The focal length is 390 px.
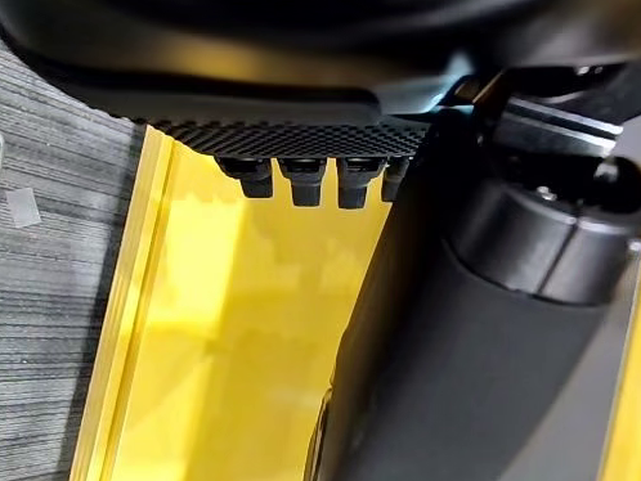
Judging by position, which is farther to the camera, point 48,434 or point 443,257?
point 48,434

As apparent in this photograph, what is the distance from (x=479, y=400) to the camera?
6.0 cm

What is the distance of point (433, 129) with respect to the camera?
0.061 m

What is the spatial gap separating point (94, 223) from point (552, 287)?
22.09 inches

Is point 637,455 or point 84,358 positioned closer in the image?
point 637,455

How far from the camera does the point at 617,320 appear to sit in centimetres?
13.5

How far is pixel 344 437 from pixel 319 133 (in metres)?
0.058

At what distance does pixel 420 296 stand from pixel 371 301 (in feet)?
0.046

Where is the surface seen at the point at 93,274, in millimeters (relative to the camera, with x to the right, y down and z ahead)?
(-291, 43, 516)

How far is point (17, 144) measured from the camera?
0.443m

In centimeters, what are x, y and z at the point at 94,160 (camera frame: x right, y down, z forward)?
(-28.4, -10.2, 50.2)

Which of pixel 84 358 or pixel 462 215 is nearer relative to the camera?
pixel 462 215

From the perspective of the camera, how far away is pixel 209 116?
0.064 meters

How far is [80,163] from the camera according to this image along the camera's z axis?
1.612ft

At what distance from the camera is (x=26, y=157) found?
45.0 cm

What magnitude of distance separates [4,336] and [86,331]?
0.084 metres

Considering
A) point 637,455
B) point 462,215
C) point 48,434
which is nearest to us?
point 462,215

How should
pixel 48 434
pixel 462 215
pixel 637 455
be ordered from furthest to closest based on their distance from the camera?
pixel 48 434 > pixel 637 455 > pixel 462 215

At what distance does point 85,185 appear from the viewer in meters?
0.498

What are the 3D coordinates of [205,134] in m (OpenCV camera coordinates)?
(-0.023, -0.022, 0.080)

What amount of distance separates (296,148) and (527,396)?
0.065 meters

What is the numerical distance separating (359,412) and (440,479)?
0.77 inches

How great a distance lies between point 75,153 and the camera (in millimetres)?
486
